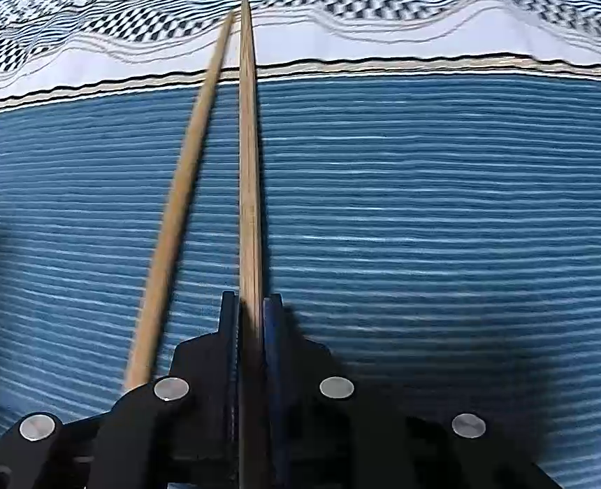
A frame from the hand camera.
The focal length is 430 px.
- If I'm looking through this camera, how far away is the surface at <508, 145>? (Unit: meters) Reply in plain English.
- The surface at <508, 145> sits 0.156 m from the camera.
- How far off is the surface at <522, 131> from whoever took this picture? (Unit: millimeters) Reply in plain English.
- The surface at <522, 131> lies at roughly 158 mm from the camera.
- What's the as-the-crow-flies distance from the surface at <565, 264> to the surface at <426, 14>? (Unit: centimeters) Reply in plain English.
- In the real scene, the surface at <565, 264> and the surface at <426, 14> are separated by 14.5 cm, point to point.
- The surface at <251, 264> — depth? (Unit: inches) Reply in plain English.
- The surface at <251, 264> appears at a camera distance of 5.6 in.
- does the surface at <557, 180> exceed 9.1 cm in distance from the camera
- yes
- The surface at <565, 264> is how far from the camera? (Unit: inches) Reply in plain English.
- The surface at <565, 264> has a depth from the camera of 5.2 in.
